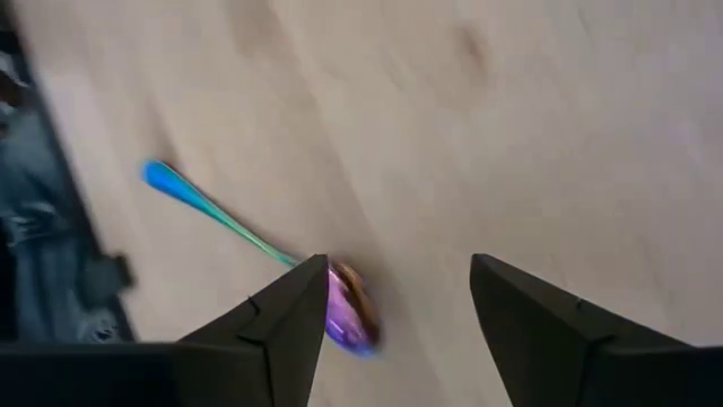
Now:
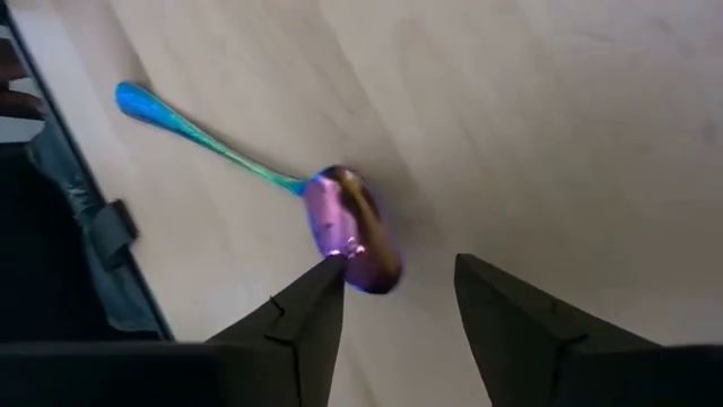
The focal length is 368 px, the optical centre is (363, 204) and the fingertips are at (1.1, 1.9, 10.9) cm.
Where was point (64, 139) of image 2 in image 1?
[59, 180]
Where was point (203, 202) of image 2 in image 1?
[210, 267]
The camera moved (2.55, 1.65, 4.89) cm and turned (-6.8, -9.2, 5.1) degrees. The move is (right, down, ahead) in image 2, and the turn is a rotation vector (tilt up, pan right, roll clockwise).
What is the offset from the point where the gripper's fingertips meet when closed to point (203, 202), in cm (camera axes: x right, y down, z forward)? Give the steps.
Same point in image 1: (210, 267)
Lens distortion: small
Without the rotation = (210, 267) rotated by (6.8, 9.2, -5.1) degrees = (281, 231)
Parallax in x = 281 - 203 = 78 px
Pixels from centre = 281 - 363 = -82 px
Depth = (focal length * move right - pixels from centre * move ahead) / parallax = (368 * 2.55 - (-82) * 4.89) / 78 = (938.4 - (-400.98)) / 78 = 1339.38 / 78 = 17.2 cm
Right of the camera = (x - centre x) * depth / focal length = (203 - 363) * 17.2 / 368 = -7.5 cm
Down from the camera = (y - centre y) * depth / focal length = (202 - 204) * 17.2 / 368 = -0.1 cm
Offset = (right, down, depth) - fingertips = (-7.5, -0.1, 17.2) - (1.1, 1.9, 10.9) = (-8.6, -2.0, 6.3) cm
Between the fingers? no
